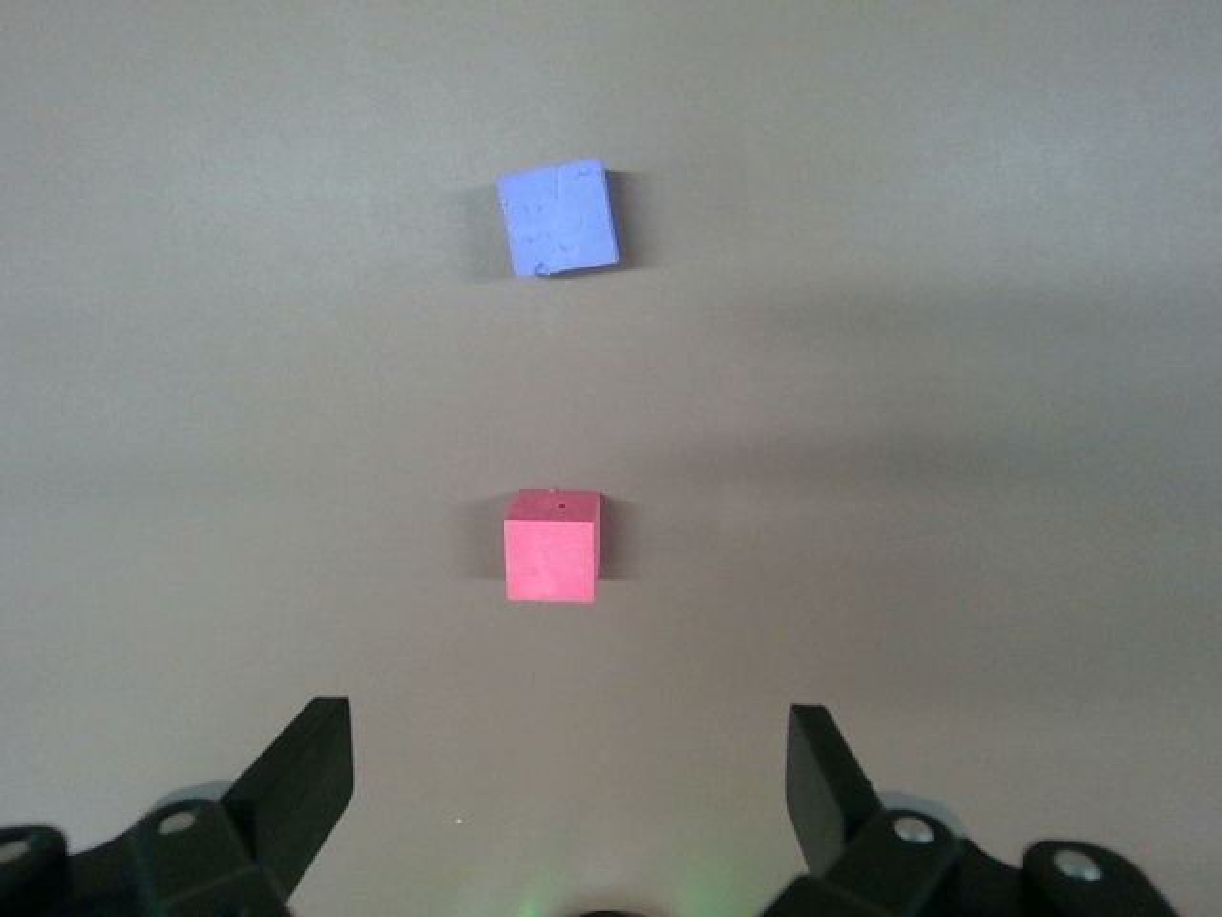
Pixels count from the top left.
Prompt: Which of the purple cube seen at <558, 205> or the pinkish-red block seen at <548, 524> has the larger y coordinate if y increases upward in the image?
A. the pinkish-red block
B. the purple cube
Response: B

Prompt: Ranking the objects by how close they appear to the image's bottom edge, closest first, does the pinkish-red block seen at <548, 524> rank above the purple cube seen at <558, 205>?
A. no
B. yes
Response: B

